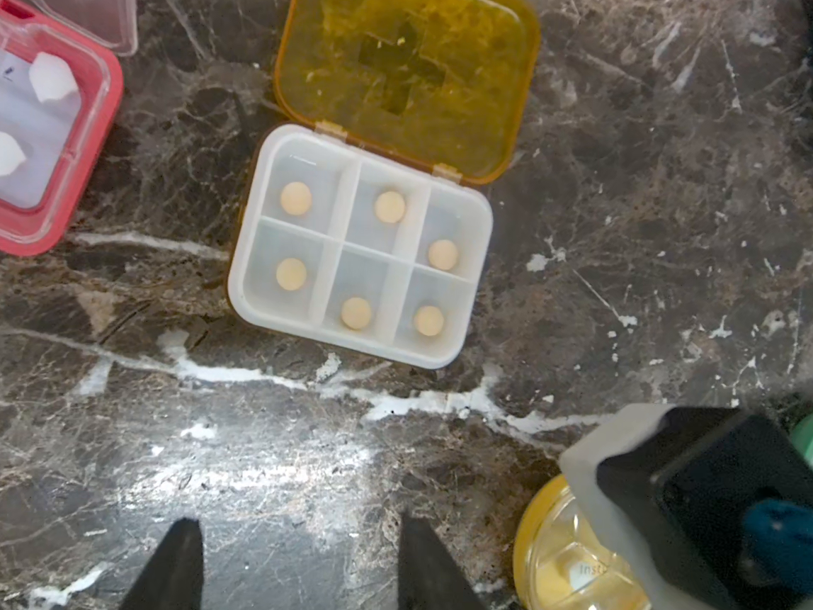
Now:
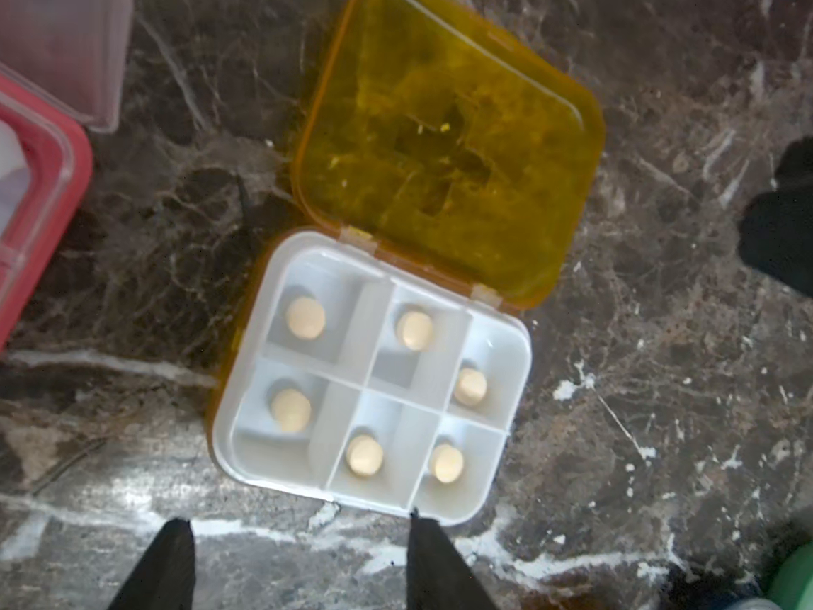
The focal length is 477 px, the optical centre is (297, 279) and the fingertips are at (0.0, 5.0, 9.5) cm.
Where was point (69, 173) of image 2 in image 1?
[106, 88]
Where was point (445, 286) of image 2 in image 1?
[409, 165]
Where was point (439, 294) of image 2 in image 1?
[404, 171]
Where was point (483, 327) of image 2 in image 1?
[447, 200]
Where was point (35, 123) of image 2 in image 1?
[81, 52]
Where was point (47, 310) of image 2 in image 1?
[100, 202]
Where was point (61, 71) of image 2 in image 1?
[96, 11]
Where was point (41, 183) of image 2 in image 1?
[88, 101]
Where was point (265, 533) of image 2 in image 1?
[281, 381]
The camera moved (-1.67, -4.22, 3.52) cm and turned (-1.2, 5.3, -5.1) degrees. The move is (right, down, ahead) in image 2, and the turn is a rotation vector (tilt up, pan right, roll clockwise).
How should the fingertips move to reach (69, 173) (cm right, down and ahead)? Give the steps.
In image 1: (106, 88)
Lens distortion: small, but non-square pixels can throw off triangulation
Depth ≈ 10.4 cm
Right of the camera = (x - centre x) · depth / focal length = (69 - 297) · 10.4 / 477 = -5.0 cm
Down from the camera = (y - centre y) · depth / focal length = (173 - 279) · 10.4 / 477 = -2.3 cm
From the fingertips = (right, down, depth) - fingertips = (-5.0, -2.3, 10.4) - (0.0, 5.0, 9.5) = (-5.0, -7.3, 0.9) cm
If I closed now, would that point be between the fingertips? no
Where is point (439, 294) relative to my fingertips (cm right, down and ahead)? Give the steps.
In image 1: (404, 171)
Lens distortion: small, but non-square pixels can throw off triangulation
Depth ≈ 14.4 cm
Right of the camera = (x - centre x) · depth / focal length = (439 - 297) · 14.4 / 477 = 4.3 cm
Down from the camera = (y - centre y) · depth / focal length = (294 - 279) · 14.4 / 477 = 0.5 cm
From the fingertips = (right, down, depth) - fingertips = (4.3, 0.5, 14.4) - (0.0, 5.0, 9.5) = (4.3, -4.5, 4.9) cm
If I closed now, would that point be between the fingertips? no
